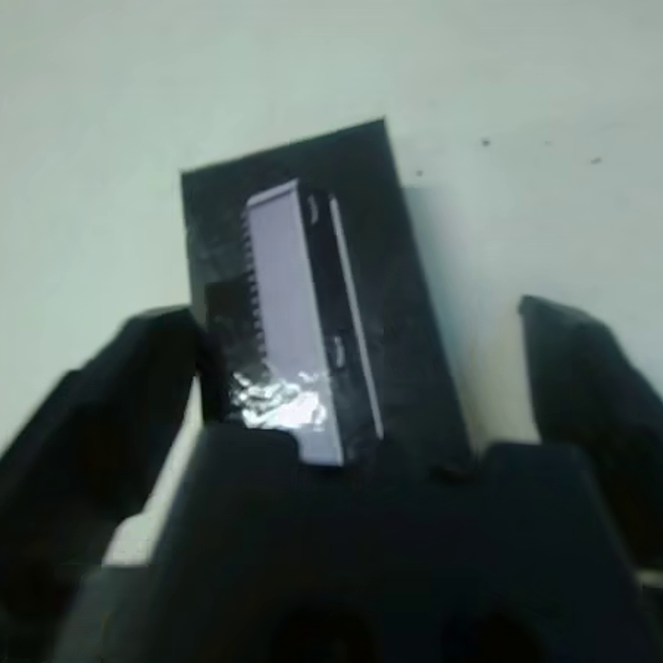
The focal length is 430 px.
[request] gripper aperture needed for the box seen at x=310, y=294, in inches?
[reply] Looks like 1.9in.
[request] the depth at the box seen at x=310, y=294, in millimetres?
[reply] Depth: 98mm.
